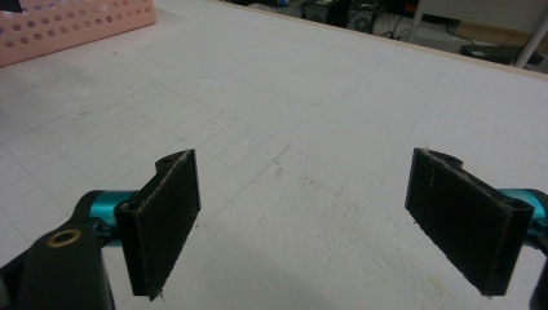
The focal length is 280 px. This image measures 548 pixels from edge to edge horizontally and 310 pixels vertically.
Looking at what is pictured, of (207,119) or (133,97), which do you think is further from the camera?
(133,97)

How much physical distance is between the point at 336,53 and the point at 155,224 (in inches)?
13.73

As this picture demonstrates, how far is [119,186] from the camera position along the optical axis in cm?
19.6

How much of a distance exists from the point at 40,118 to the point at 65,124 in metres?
0.031

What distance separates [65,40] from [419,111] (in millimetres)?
444

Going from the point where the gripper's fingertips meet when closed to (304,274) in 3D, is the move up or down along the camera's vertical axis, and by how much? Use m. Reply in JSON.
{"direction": "down", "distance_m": 0.058}

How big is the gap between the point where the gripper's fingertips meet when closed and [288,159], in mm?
105

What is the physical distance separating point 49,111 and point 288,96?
23.2cm

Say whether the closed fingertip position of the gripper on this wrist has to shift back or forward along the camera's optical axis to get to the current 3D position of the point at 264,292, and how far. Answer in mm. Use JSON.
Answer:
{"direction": "forward", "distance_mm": 31}

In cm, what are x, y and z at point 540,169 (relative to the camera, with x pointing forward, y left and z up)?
(20.9, -20.0, -1.1)

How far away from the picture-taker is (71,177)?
0.203 meters

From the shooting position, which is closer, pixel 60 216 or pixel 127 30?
pixel 60 216

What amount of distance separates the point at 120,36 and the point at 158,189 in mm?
431

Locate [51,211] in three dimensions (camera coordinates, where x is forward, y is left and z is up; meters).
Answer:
(0.181, 0.144, -0.037)

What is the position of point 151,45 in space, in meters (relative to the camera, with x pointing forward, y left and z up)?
(0.387, 0.168, 0.151)

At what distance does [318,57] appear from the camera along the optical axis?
1.162 feet

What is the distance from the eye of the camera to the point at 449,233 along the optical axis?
8.0 centimetres

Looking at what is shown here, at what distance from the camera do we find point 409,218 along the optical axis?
17.6 cm

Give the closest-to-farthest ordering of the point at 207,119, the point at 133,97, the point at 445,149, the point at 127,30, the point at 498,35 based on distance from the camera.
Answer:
1. the point at 445,149
2. the point at 207,119
3. the point at 133,97
4. the point at 127,30
5. the point at 498,35

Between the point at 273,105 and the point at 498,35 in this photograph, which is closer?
the point at 273,105

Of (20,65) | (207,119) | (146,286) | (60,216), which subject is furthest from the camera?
(20,65)

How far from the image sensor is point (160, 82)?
1.017ft

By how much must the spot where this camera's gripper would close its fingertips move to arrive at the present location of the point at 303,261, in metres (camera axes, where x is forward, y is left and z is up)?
(0.043, -0.007, -0.053)

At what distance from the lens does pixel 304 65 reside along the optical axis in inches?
13.38

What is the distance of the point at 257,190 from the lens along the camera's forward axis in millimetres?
194

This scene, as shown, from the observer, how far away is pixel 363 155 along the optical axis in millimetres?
220

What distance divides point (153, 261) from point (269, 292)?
3.60 inches
